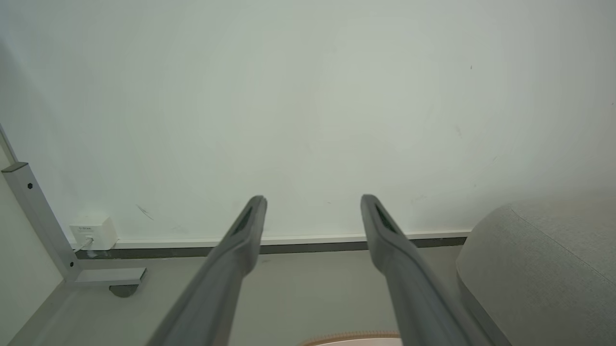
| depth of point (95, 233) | 0.63 meters |
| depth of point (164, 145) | 0.59 meters |
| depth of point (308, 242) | 0.78 meters |
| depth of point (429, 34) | 0.54 meters |
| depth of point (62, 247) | 0.53 meters |
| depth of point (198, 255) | 0.75 meters |
